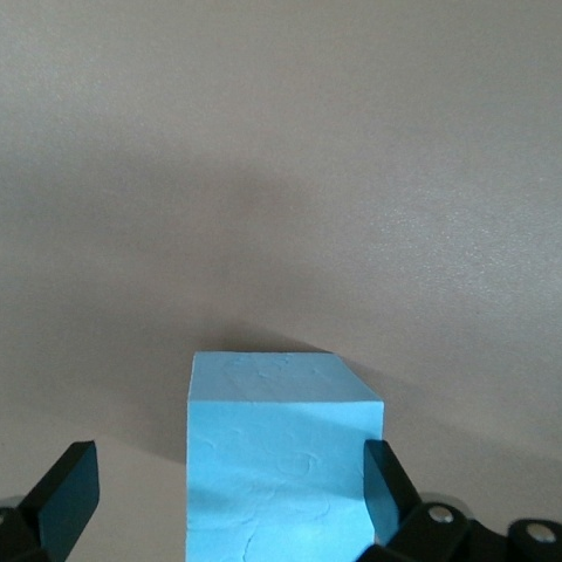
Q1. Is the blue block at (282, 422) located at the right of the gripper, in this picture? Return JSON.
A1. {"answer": true}

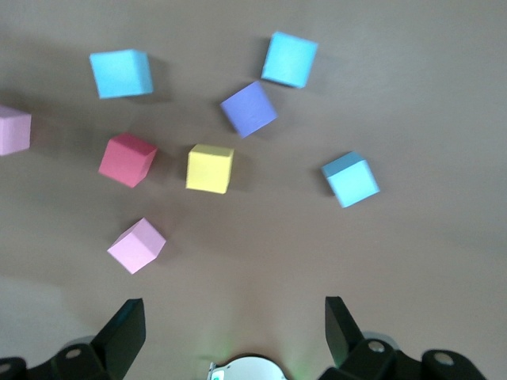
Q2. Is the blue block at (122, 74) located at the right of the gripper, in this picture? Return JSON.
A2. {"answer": false}

